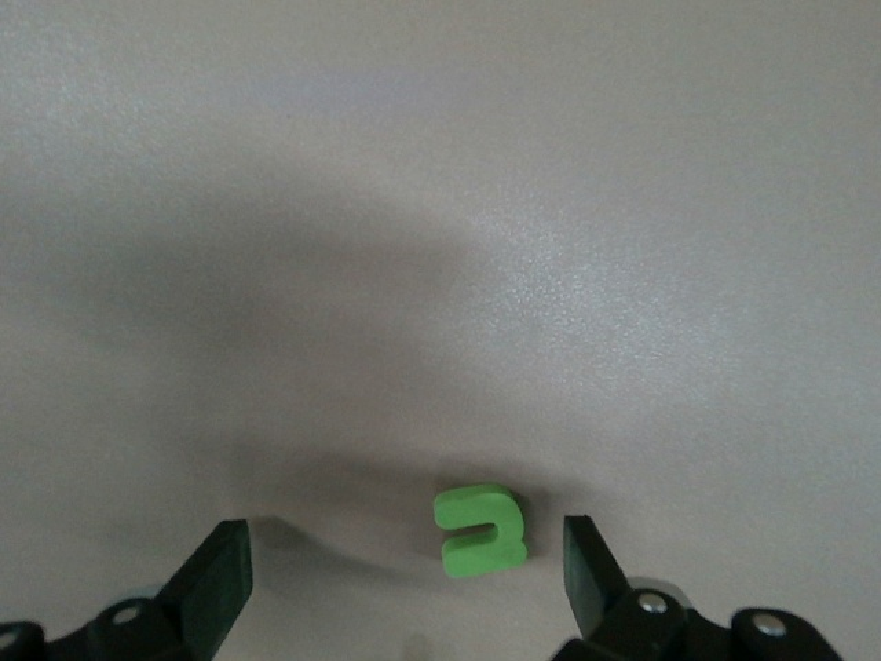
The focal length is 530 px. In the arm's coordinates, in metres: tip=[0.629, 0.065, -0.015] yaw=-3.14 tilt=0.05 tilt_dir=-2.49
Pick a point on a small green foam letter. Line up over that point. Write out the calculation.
Small green foam letter: pixel (475, 554)
Where the gripper would land: (408, 526)
Gap right in the picture ≈ 0.020 m
Gap up in the picture ≈ -0.001 m
Picture right, in the arm's axes = (cos(yaw), sin(yaw)) = (cos(-3.14), sin(-3.14)) = (-1.000, -0.002)
Picture up, in the arm's axes = (-sin(yaw), cos(yaw)) = (0.002, -1.000)
Move = gap right * picture right + gap up * picture up = 0.020 * (-1.000, -0.002) + (-0.001) * (0.002, -1.000) = (-0.020, 0.001) m
Goal = tip + move = (0.629, 0.065) + (-0.020, 0.001) = (0.609, 0.066) m
Distance to move = sqrt((-0.020)^2 + 0.001^2) = 0.02002 m
Lined up before the move (within 0.02 m)? 0.02002 >= 0.02, so no
